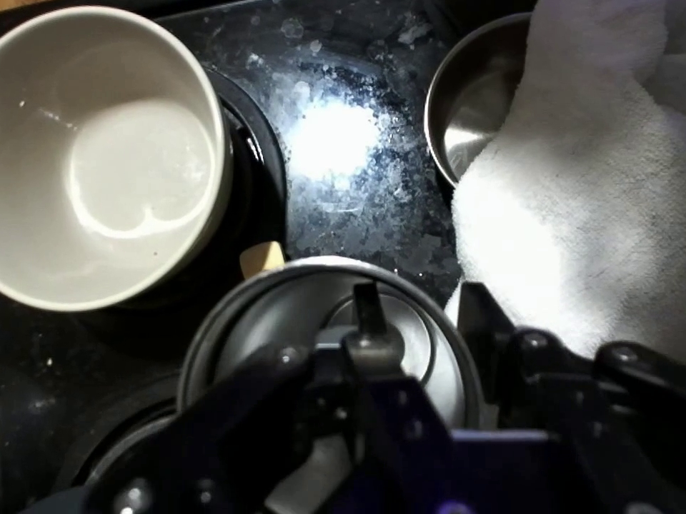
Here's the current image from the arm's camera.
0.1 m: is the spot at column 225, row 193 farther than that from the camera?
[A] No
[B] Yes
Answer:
[B] Yes
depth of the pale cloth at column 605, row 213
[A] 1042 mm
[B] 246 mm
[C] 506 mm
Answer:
[B] 246 mm
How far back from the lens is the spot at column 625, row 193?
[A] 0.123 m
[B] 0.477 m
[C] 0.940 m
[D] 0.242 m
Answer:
[D] 0.242 m
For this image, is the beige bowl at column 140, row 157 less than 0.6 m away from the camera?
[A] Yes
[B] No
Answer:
[A] Yes
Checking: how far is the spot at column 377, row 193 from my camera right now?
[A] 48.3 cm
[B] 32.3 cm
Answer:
[B] 32.3 cm
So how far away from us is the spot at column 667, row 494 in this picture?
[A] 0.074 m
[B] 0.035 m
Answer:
[A] 0.074 m
